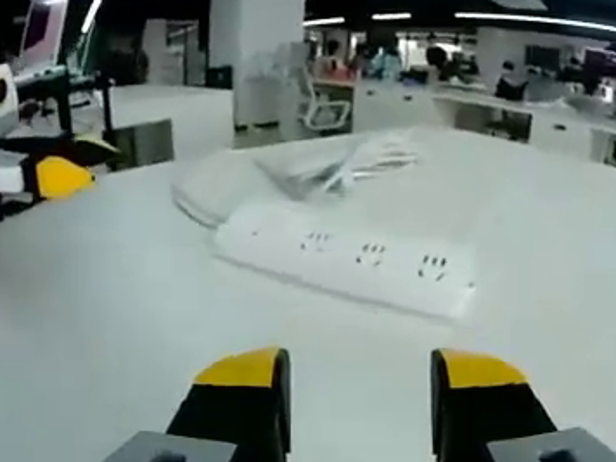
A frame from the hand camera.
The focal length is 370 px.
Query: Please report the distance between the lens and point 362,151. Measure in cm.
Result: Roughly 48.9 centimeters.
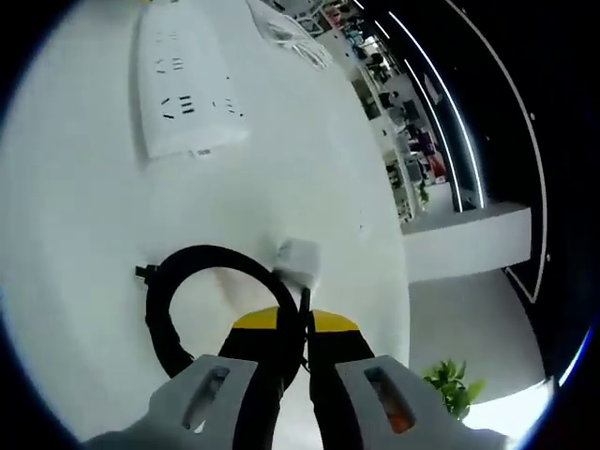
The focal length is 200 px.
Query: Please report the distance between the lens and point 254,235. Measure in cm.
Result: Roughly 17.4 centimeters.
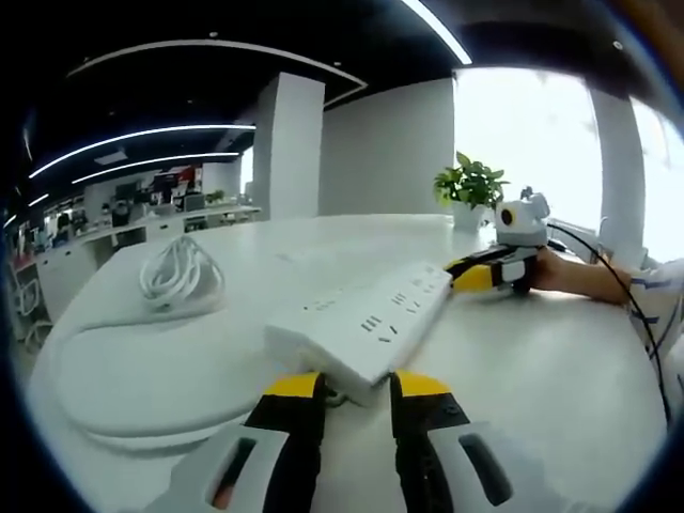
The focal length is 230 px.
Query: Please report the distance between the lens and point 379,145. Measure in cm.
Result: Roughly 261.4 centimeters.
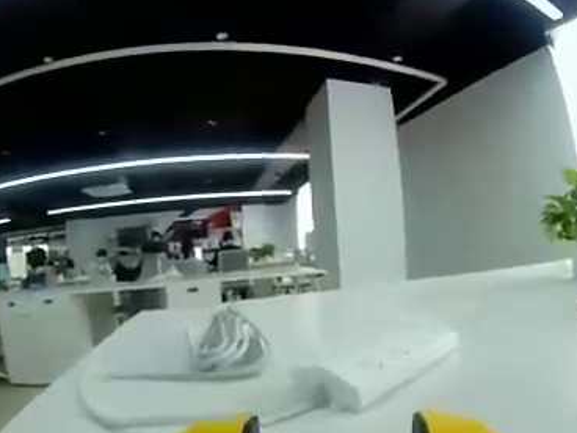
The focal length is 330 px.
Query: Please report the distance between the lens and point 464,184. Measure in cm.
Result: Roughly 281.2 centimeters.
